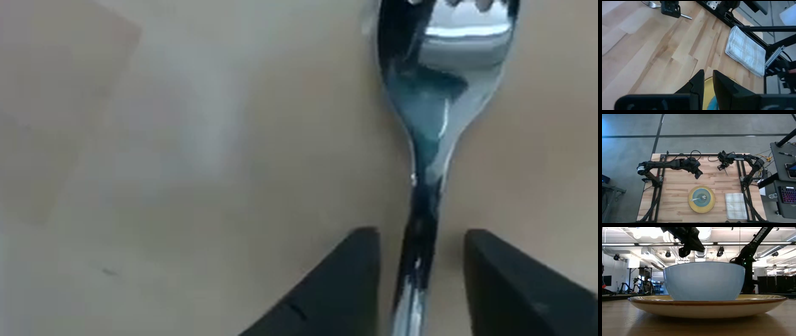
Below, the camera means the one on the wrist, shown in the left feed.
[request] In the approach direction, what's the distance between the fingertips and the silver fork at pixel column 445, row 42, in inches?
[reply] 0.3 inches forward.
